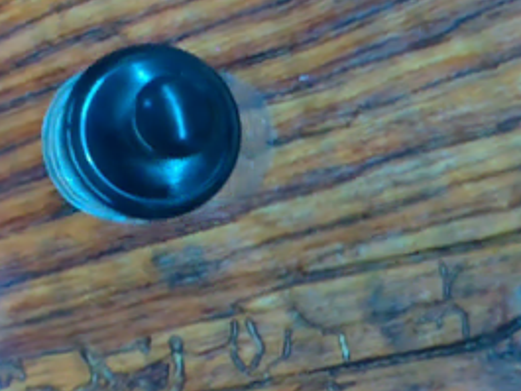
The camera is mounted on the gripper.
How much is the width of the lid? Reply in plain English.

About 60 millimetres across.

What's the range from the camera to the lid? Reply in plain English.

That's 282 millimetres.

